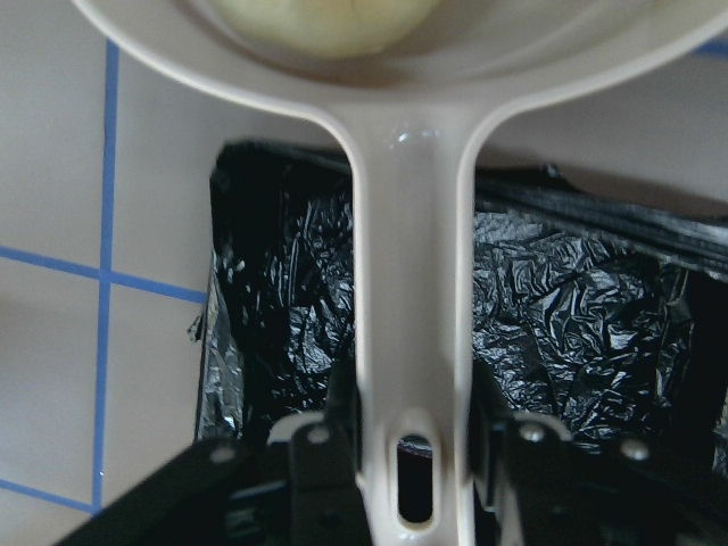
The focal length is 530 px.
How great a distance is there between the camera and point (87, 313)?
461 mm

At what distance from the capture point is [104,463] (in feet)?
1.666

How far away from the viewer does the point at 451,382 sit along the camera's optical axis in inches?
5.62

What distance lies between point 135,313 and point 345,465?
0.402 m

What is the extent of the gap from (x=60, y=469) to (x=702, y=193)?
1.970ft

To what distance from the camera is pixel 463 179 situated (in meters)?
0.137

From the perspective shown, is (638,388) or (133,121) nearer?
(638,388)

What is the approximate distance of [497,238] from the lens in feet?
1.088

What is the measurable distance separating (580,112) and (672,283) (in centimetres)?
12.0

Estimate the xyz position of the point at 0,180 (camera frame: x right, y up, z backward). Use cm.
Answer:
(-30.6, 7.4, -43.5)

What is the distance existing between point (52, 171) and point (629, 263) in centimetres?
43.1

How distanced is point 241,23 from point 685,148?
0.287m

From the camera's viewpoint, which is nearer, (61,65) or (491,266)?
(491,266)

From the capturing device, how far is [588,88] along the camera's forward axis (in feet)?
0.468

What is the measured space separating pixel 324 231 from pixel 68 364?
0.976 ft

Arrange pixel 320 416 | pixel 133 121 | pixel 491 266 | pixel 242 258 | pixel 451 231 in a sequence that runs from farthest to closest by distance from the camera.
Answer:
pixel 133 121 → pixel 242 258 → pixel 491 266 → pixel 451 231 → pixel 320 416

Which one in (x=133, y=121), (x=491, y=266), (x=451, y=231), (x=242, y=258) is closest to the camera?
(x=451, y=231)

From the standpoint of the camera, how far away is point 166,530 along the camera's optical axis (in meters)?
0.085

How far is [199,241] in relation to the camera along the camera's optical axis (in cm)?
41.4

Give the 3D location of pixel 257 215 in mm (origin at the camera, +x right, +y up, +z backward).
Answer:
(-78, 37, -358)

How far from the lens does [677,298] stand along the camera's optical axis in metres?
0.321

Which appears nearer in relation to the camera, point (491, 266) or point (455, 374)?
point (455, 374)

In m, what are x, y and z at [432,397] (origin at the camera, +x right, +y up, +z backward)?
(0.016, -0.034, -0.145)
